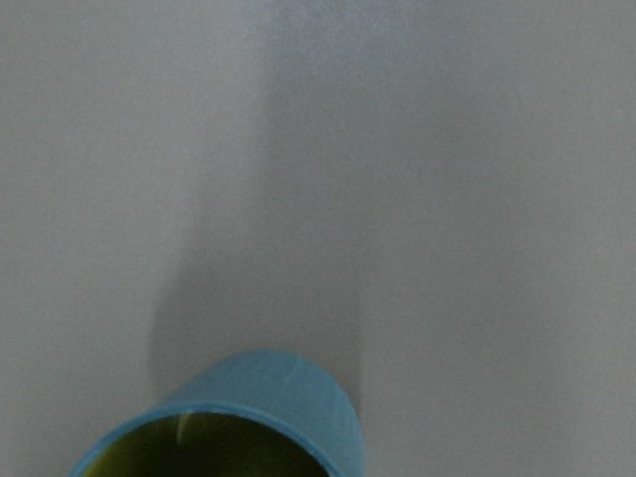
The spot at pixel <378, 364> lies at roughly 25 centimetres from the camera.
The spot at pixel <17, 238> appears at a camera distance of 25 centimetres.
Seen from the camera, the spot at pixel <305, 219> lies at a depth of 25 centimetres.
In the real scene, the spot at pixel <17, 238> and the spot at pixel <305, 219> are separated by 12 centimetres, point to point.
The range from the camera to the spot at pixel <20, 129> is 25 centimetres.
